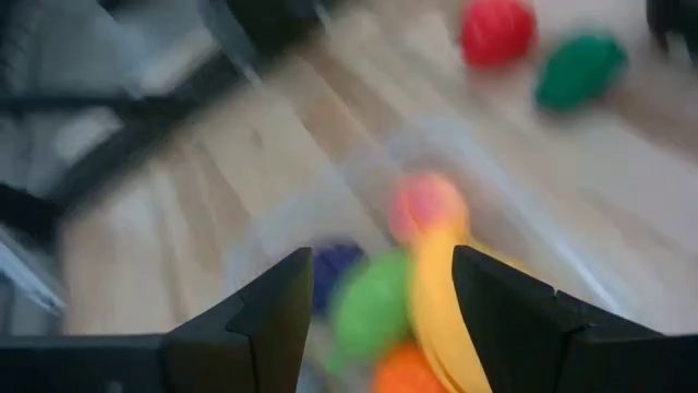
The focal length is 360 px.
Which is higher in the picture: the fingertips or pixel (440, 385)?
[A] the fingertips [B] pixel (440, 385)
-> A
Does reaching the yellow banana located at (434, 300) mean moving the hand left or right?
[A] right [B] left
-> A
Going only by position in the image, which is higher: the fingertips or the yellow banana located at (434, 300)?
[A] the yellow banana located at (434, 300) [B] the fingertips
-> B
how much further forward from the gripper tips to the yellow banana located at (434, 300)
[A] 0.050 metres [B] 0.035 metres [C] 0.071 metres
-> A
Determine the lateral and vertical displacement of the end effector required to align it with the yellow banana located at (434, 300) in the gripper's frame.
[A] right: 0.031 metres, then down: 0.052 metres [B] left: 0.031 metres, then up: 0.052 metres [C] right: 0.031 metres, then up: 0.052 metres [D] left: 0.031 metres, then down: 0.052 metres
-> A
